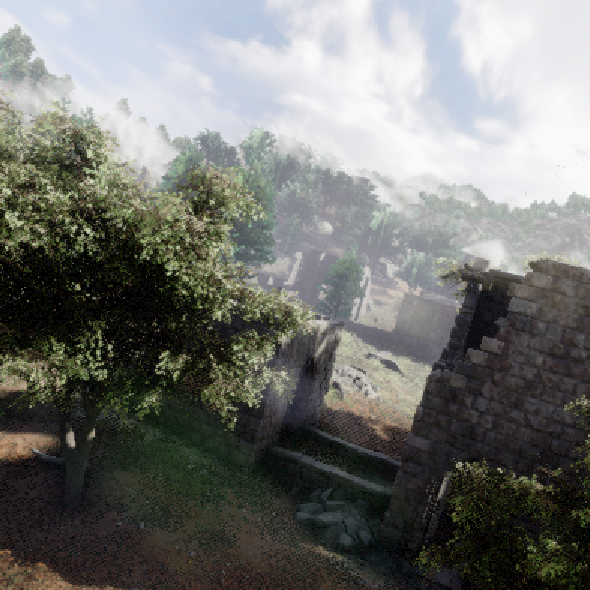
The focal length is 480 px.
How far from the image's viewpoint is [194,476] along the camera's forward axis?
46.5 ft

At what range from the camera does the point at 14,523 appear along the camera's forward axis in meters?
10.9

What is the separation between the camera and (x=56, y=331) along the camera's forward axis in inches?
364

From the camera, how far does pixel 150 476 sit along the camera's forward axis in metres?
13.5

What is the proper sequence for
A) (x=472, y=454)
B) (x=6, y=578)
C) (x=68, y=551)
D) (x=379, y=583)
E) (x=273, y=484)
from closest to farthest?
1. (x=6, y=578)
2. (x=68, y=551)
3. (x=379, y=583)
4. (x=472, y=454)
5. (x=273, y=484)

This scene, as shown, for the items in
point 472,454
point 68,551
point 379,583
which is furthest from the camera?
point 472,454

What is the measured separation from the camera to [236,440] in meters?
15.8

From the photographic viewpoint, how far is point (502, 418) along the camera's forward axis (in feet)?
40.9

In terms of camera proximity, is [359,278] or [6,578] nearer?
[6,578]

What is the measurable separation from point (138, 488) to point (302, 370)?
22.6 ft

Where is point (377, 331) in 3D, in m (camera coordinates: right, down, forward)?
(8.71, 3.90, 48.89)

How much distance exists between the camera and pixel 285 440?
1876 centimetres

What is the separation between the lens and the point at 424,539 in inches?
524

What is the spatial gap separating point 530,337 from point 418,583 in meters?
7.71

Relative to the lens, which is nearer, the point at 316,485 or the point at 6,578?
the point at 6,578

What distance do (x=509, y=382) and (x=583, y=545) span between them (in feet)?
21.3

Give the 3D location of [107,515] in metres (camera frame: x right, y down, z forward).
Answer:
(-4.34, 5.23, 11.45)

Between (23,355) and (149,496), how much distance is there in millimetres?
5824

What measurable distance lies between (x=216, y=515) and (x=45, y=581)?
167 inches

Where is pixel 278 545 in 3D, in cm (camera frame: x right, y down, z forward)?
(-40, 641, 1176)

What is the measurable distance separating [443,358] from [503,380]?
10.3 ft

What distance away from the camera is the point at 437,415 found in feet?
43.3

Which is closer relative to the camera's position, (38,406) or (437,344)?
(38,406)
